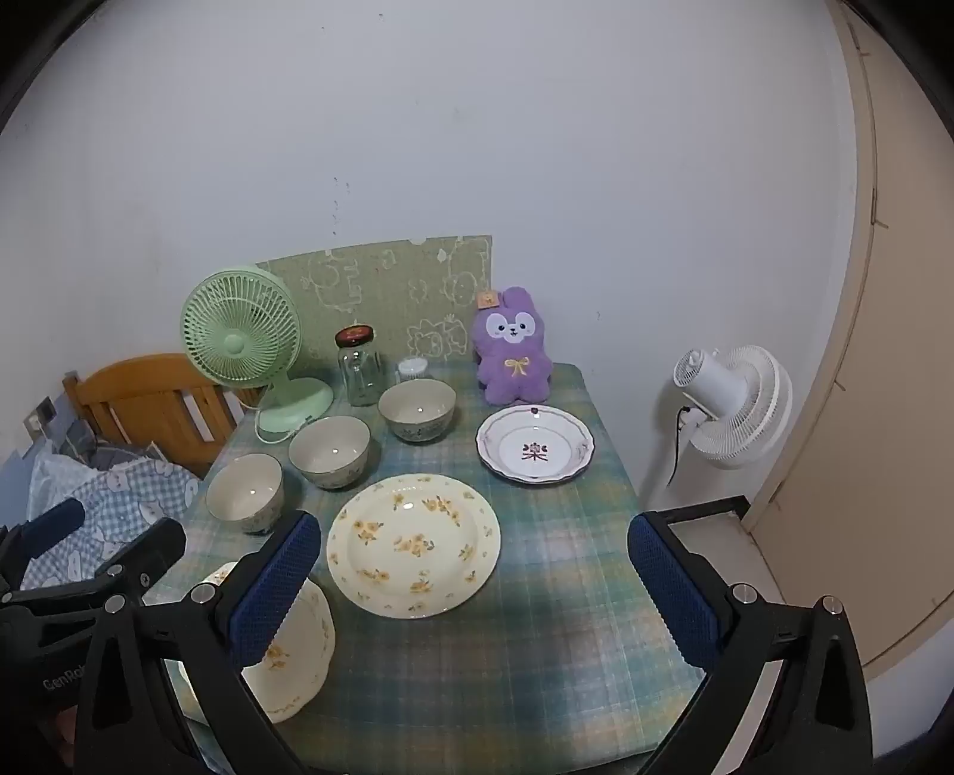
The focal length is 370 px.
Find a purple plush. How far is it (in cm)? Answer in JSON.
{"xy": [514, 367], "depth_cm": 64.1}
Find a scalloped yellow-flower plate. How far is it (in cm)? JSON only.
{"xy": [412, 547], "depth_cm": 42.3}
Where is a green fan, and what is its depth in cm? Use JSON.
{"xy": [239, 324], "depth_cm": 45.9}
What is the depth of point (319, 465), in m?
0.519
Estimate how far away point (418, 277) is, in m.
0.681
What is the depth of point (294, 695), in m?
0.247
